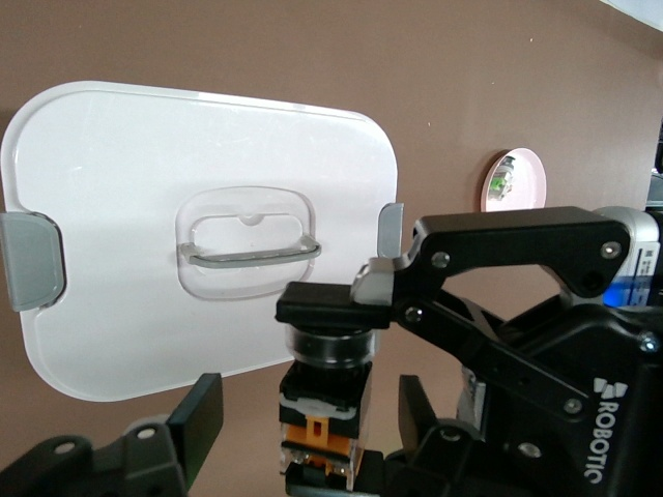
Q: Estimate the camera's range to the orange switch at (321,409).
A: 0.128 meters.
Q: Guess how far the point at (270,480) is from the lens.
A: 0.591 meters.
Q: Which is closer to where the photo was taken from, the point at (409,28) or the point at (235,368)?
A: The point at (235,368).
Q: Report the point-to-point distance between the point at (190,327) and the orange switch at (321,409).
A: 0.232 meters.
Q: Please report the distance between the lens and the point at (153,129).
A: 0.287 meters.
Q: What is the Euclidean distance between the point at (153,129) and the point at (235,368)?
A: 0.209 meters.
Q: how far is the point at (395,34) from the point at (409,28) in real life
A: 0.030 meters.
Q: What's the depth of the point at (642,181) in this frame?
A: 1.076 meters.
